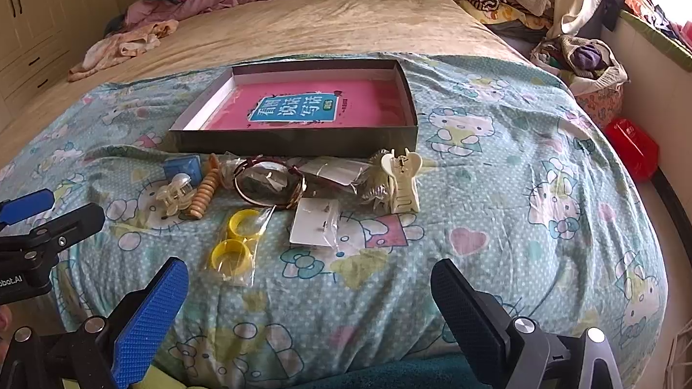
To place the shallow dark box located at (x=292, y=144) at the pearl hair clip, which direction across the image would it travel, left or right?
left
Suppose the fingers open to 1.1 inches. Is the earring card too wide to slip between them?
yep
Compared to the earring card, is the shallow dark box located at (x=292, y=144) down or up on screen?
up
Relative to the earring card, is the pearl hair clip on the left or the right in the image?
left
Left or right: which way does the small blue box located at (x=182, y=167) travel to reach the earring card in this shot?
right
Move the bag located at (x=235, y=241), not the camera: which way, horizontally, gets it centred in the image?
right
